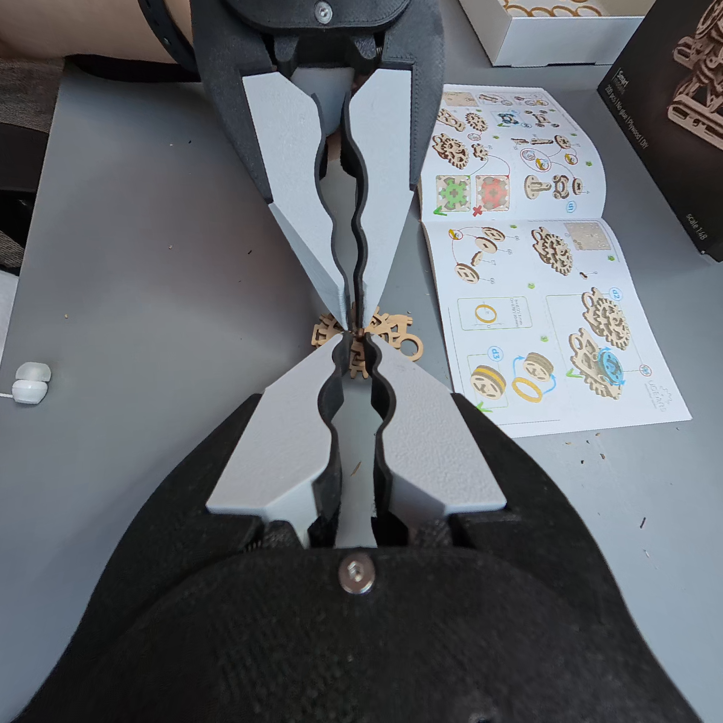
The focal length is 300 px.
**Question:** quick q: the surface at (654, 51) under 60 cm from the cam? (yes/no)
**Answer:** Yes.

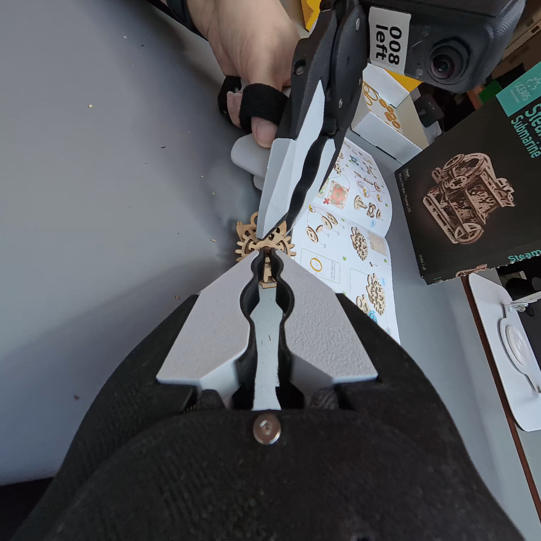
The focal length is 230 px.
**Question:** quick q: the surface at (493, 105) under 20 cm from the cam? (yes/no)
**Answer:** No.

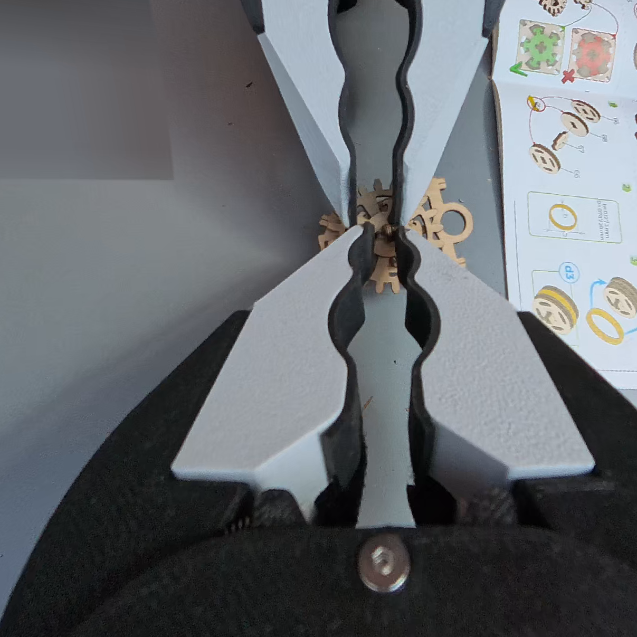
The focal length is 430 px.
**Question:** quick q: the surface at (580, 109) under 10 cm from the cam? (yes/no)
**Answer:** No.

